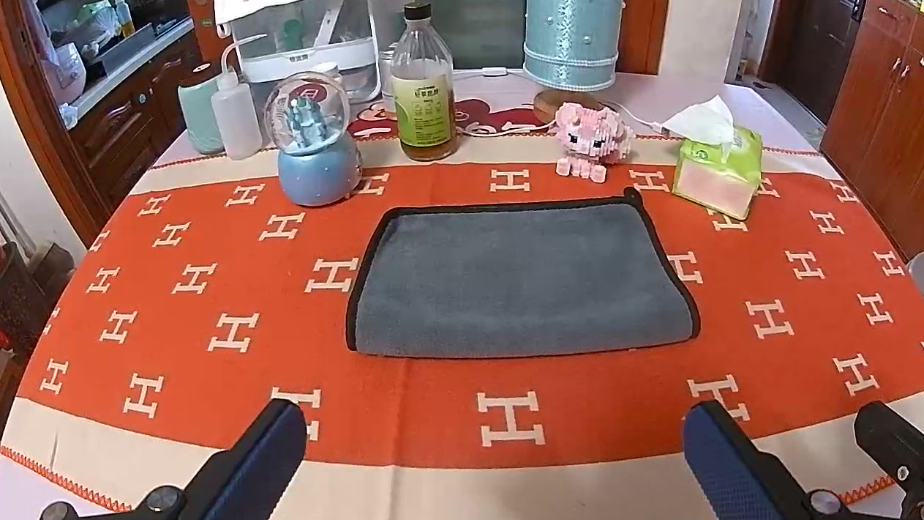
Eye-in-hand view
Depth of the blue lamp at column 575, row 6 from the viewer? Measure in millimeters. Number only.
480
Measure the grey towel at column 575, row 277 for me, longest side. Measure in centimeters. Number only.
29.3
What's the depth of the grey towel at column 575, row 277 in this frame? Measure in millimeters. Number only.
408
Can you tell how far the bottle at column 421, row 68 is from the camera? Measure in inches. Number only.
18.4
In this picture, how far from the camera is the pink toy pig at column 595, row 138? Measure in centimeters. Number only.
49.2
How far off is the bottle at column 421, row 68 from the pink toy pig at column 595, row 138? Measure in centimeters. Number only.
21.5
